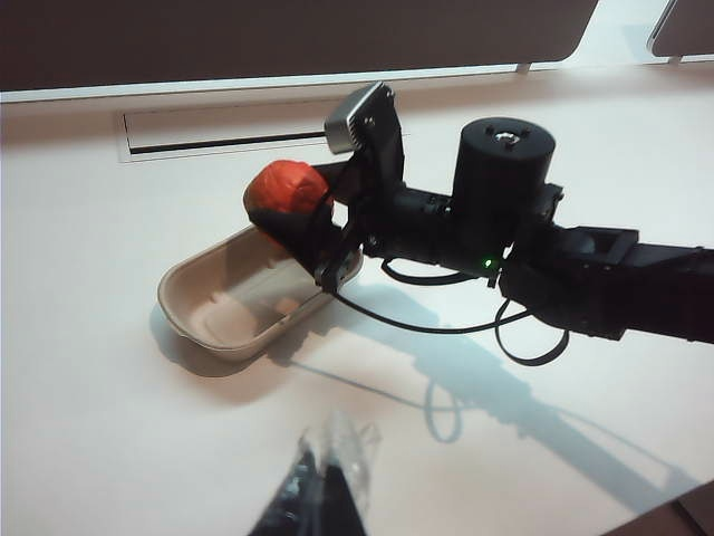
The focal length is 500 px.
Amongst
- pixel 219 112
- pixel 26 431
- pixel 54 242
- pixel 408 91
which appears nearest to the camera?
pixel 26 431

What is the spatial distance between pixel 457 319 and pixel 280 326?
0.628 ft

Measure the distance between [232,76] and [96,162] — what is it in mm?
235

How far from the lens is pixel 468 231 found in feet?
1.201

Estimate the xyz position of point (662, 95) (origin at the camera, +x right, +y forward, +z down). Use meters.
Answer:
(0.568, 0.979, -0.335)

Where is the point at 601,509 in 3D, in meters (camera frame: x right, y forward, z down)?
(0.190, 0.410, 0.194)

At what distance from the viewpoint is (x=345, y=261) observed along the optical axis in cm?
38.3

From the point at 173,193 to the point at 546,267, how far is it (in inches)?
17.17

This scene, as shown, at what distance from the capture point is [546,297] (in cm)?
35.0

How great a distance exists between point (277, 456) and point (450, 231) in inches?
8.76

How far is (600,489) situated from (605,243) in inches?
8.47

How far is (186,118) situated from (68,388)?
1.368ft

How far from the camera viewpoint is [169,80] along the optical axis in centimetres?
70.9

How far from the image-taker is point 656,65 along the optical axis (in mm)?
1084

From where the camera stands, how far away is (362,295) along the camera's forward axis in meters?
0.530

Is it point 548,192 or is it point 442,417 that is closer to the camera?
point 548,192

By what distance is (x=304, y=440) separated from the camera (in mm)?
414

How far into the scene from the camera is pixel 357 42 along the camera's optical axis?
76.8cm

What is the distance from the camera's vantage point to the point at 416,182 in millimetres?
678

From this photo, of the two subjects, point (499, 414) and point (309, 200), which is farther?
point (499, 414)

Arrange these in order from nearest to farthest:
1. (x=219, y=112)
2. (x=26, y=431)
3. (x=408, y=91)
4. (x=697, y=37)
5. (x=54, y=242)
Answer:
(x=26, y=431)
(x=54, y=242)
(x=219, y=112)
(x=408, y=91)
(x=697, y=37)

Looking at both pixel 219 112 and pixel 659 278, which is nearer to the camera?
pixel 659 278

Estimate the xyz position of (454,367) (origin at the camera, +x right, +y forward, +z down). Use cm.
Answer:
(8.4, 48.3, 9.4)
